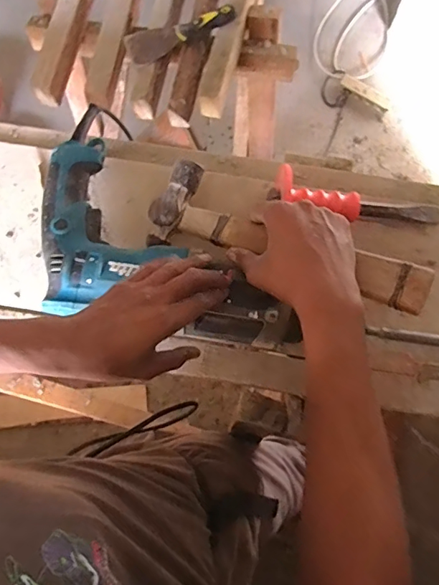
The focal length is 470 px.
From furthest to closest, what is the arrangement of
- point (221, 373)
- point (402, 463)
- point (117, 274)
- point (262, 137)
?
point (402, 463) → point (262, 137) → point (221, 373) → point (117, 274)

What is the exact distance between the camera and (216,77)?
79.1 centimetres

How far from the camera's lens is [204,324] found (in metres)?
0.48

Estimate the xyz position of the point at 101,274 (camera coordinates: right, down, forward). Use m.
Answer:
(-0.119, -0.018, 0.473)

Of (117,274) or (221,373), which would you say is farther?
(221,373)

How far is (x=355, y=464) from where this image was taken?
34.1 centimetres

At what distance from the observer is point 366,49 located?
169.9 cm

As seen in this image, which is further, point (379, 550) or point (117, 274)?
point (117, 274)

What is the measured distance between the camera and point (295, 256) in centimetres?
38.8

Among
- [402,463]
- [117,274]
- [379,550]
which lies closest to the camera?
[379,550]

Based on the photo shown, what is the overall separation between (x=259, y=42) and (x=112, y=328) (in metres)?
0.70

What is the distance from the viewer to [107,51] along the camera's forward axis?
78.5cm

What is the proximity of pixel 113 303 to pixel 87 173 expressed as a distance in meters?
0.20

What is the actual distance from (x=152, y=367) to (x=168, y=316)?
5.1cm

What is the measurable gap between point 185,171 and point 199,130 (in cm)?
115.3

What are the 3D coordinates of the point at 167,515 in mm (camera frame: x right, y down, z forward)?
(-44, 187, 396)

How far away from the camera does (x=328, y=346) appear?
0.36 m

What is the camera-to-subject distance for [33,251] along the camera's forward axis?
55.8 cm

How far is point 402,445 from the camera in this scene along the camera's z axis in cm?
133.2

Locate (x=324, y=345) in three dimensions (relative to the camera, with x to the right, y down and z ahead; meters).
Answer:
(0.082, 0.041, 0.366)

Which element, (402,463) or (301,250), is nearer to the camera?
(301,250)

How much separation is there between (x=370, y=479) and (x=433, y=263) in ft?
0.99

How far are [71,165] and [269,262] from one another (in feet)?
0.86
